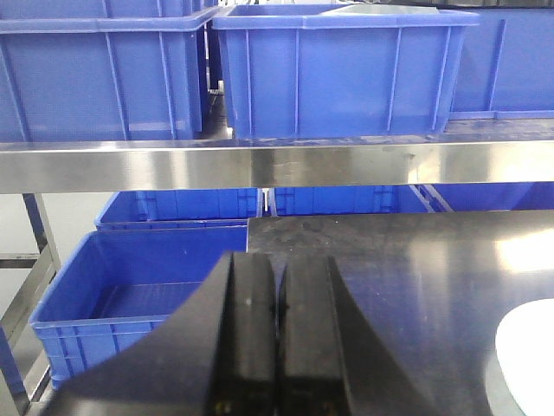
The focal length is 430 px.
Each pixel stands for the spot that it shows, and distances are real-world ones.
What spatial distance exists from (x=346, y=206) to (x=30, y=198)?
39.91 inches

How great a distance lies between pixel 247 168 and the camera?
22.65 inches

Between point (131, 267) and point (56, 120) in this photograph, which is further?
point (131, 267)

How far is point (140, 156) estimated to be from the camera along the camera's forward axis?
563 mm

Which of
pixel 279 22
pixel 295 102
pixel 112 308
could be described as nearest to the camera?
pixel 279 22

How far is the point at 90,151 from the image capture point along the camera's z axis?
556 mm

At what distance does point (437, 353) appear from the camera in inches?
14.87

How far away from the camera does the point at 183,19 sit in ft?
1.77

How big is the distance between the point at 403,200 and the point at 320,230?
30.43 inches

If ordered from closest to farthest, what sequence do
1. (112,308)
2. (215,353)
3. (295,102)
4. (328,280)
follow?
(215,353)
(328,280)
(295,102)
(112,308)

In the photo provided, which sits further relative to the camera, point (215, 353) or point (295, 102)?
point (295, 102)

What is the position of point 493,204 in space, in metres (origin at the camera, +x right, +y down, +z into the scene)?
(0.576, 0.042, 1.091)

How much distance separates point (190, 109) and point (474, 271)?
416 millimetres

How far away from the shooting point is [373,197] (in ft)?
4.40

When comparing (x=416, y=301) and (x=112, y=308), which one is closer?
(x=416, y=301)

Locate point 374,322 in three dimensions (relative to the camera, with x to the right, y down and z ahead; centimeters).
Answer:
(10.4, 12.9, 41.2)

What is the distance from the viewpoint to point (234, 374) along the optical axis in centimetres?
7.7

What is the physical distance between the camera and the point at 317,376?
0.235 ft

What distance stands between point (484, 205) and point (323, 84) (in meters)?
0.72

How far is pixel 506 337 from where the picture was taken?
36.6cm

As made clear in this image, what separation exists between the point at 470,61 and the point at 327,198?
69.9 centimetres

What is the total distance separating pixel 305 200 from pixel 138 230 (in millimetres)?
518

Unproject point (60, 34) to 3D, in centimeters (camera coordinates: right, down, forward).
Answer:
(-25.8, -19.3, 54.0)
